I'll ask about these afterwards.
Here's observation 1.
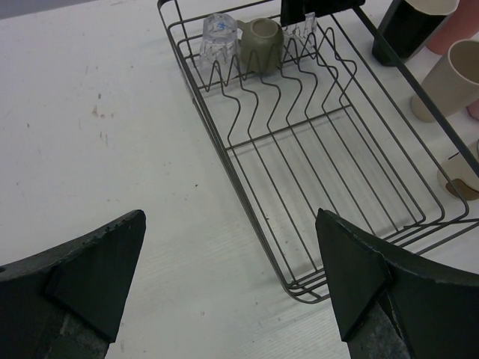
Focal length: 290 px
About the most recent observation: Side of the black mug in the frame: right.
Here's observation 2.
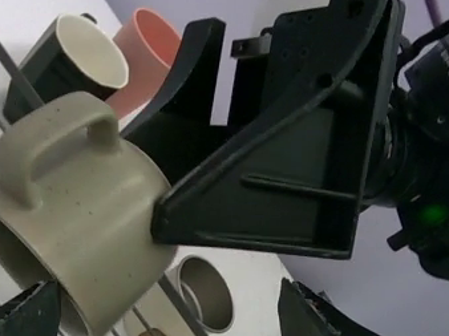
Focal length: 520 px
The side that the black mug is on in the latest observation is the left.
